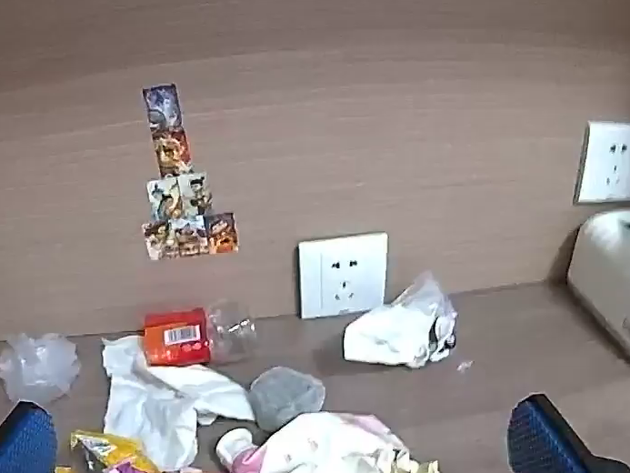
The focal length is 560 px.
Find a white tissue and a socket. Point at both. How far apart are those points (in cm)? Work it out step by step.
White tissue: pixel (157, 405), depth ≈ 43.7 cm
Socket: pixel (339, 274), depth ≈ 53.6 cm
Gap across the image ≈ 18.8 cm
Depth gap = 53.6 − 43.7 = 9.9 cm
Straight-line distance = √(gap across the image² + depth gap²) = √(18.8² + 9.9²) = 21.2 cm
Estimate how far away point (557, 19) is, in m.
0.435
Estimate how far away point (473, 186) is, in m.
0.512
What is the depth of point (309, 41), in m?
0.432
